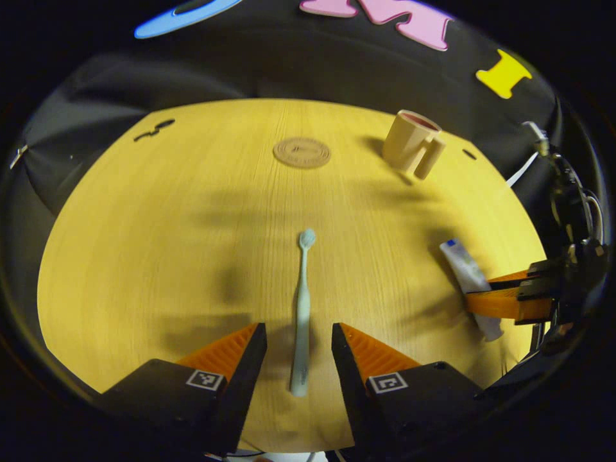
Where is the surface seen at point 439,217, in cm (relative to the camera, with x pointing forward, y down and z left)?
(25.7, -2.4, -19.3)

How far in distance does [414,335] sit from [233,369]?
0.165m

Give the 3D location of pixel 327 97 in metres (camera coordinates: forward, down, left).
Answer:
(0.442, -0.409, -0.055)

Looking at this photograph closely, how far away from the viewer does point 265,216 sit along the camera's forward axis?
0.212m

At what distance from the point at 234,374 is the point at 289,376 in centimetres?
7.6

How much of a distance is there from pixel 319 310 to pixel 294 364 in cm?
5.6

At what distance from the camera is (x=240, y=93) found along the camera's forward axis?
0.401 metres

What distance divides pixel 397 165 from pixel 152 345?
418mm

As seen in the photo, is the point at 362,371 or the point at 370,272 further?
the point at 370,272

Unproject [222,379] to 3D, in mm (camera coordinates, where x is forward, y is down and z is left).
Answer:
(60, 72, 36)

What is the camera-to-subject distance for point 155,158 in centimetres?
25.3

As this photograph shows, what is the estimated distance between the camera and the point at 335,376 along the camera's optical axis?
0.126 m

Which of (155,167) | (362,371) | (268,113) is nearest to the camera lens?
(362,371)

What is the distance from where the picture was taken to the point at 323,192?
0.810 ft

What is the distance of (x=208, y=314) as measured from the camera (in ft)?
0.472

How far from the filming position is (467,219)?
267mm

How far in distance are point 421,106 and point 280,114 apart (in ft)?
1.349

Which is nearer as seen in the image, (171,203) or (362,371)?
(362,371)

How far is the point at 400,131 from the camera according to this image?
26.7 centimetres

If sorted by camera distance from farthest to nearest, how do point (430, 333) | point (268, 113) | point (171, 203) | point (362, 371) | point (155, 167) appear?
point (268, 113) → point (155, 167) → point (171, 203) → point (430, 333) → point (362, 371)

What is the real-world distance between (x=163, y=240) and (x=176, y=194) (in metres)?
0.075

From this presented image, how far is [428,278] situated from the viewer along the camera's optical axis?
0.194 m

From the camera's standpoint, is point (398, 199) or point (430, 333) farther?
point (398, 199)
